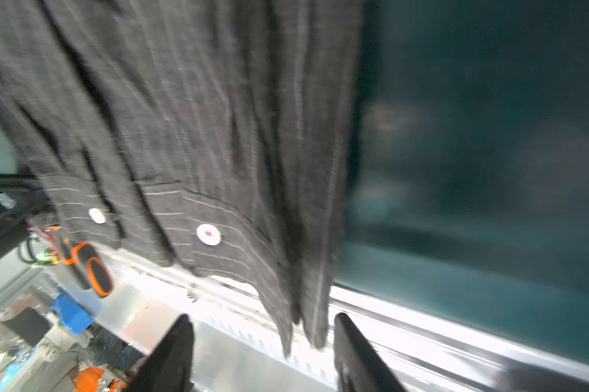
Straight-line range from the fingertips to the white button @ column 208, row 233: 2.3 inches.
